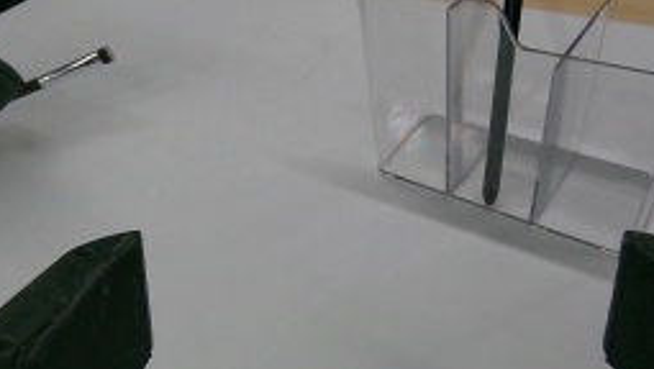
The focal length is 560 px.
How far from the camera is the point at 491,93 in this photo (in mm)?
218

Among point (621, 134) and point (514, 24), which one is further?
point (514, 24)

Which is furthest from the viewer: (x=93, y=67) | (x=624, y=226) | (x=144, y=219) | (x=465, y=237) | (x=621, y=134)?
(x=93, y=67)

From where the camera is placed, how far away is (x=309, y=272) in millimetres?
249

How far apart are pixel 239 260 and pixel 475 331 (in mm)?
112

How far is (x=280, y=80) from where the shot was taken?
377mm

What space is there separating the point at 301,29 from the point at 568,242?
268 mm

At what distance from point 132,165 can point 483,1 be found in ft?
0.73

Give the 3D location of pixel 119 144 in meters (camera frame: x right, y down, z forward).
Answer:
(-0.129, -0.024, 0.350)

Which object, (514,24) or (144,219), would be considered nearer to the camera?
(514,24)

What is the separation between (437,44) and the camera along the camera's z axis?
220 mm

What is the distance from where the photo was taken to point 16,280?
273 millimetres

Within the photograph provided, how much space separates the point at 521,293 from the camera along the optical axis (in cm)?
22.3

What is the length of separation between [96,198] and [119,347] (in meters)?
0.25

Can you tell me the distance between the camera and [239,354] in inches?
8.73

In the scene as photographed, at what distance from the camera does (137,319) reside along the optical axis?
8.7cm

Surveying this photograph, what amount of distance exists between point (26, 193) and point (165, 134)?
8.7 cm

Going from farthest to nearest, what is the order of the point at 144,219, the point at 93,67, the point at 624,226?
the point at 93,67 → the point at 144,219 → the point at 624,226

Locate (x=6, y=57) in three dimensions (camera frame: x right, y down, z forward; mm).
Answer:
(-270, -107, 476)

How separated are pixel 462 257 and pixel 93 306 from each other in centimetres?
19.1

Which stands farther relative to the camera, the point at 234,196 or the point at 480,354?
the point at 234,196

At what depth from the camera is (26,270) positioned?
0.911ft

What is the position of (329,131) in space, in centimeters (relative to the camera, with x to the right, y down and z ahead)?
(0.1, -3.0, 32.6)
